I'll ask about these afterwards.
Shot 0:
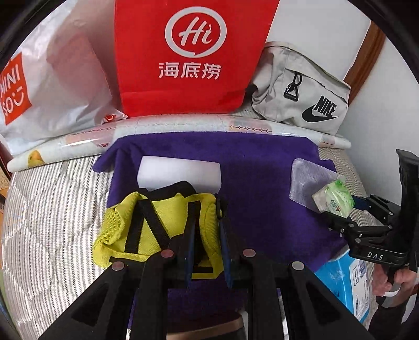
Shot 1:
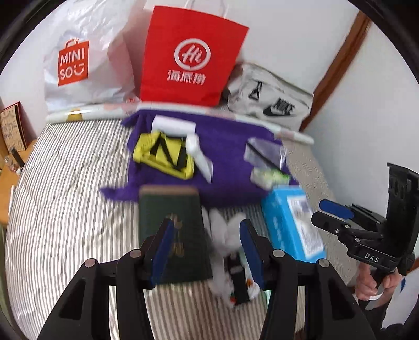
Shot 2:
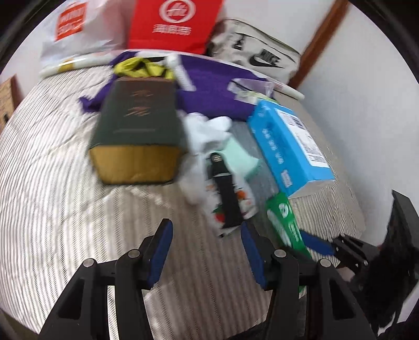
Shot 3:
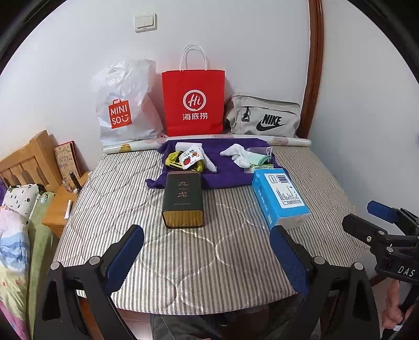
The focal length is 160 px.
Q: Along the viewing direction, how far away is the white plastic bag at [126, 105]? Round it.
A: In this image, the depth of the white plastic bag at [126, 105] is roughly 45 cm.
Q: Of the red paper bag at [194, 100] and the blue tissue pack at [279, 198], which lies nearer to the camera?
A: Weighing the red paper bag at [194, 100] against the blue tissue pack at [279, 198] for camera distance, the nearer is the blue tissue pack.
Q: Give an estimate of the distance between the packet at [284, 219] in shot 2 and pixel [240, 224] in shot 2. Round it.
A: The straight-line distance between the packet at [284, 219] in shot 2 and pixel [240, 224] in shot 2 is 6 cm.
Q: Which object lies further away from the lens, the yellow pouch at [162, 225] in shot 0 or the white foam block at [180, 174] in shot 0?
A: Seen from the camera, of the yellow pouch at [162, 225] in shot 0 and the white foam block at [180, 174] in shot 0 the further one is the white foam block.
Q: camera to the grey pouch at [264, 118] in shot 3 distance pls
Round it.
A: The grey pouch at [264, 118] in shot 3 appears at a camera distance of 58 cm.
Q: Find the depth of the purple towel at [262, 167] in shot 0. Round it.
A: From where the picture was taken, the purple towel at [262, 167] in shot 0 is about 24 cm away.
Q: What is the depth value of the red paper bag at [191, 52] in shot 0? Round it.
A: The distance from the camera to the red paper bag at [191, 52] in shot 0 is 17 cm.
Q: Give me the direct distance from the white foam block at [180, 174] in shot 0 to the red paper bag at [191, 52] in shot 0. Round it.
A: A straight line from the white foam block at [180, 174] in shot 0 to the red paper bag at [191, 52] in shot 0 would be 18 cm long.
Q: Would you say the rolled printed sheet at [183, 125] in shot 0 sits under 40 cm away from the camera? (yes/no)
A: Yes
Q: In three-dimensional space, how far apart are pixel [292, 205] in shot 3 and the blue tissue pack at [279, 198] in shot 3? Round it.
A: Taking depth into account, pixel [292, 205] in shot 3 and the blue tissue pack at [279, 198] in shot 3 are 3 cm apart.
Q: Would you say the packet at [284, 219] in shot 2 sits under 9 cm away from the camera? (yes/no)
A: No
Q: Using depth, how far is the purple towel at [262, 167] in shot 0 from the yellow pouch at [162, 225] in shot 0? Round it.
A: The straight-line distance between the purple towel at [262, 167] in shot 0 and the yellow pouch at [162, 225] in shot 0 is 18 cm.
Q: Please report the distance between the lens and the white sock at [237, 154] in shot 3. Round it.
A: The white sock at [237, 154] in shot 3 lies at roughly 47 cm from the camera.
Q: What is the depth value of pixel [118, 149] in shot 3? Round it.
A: The range from the camera to pixel [118, 149] in shot 3 is 53 cm.
